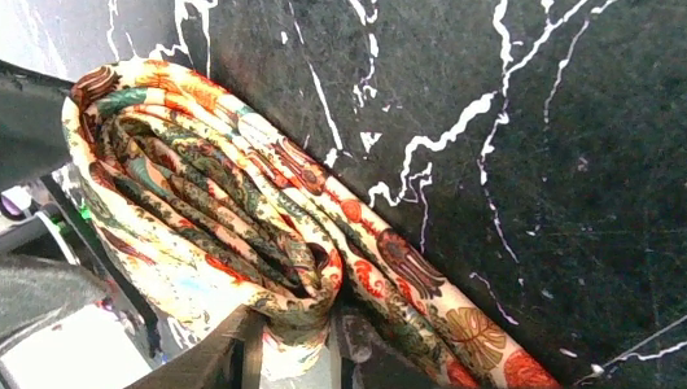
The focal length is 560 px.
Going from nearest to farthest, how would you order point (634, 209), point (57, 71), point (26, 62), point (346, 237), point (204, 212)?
point (634, 209) < point (346, 237) < point (204, 212) < point (57, 71) < point (26, 62)

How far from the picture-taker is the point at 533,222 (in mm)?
96

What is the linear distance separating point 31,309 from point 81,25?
0.116 meters

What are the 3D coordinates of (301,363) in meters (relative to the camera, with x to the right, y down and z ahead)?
(-0.012, 0.047, 0.153)

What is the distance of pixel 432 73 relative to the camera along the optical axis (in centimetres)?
9.8

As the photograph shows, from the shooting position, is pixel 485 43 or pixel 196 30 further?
pixel 196 30

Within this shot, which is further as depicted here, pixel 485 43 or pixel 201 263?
pixel 201 263

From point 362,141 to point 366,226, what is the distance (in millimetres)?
19

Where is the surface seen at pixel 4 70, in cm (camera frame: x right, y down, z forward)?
(-11.2, -4.1, 18.4)

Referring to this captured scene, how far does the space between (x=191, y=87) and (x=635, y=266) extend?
11.4cm

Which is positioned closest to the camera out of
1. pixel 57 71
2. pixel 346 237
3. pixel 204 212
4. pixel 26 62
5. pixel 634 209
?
pixel 634 209

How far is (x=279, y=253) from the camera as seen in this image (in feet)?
0.482

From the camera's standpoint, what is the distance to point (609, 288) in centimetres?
9.0

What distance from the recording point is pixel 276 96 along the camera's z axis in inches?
5.35

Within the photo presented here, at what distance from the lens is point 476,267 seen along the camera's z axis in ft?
0.363

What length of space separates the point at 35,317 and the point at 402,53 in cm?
11.8

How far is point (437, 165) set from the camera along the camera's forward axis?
10.7cm

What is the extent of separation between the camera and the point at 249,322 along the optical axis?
4.88 inches

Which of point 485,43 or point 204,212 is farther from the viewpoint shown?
point 204,212

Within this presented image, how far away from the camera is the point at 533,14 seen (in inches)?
3.18

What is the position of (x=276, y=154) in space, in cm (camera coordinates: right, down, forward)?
(-1.6, -0.9, 13.9)

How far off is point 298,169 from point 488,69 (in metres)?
0.058

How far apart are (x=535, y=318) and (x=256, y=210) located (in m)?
0.076
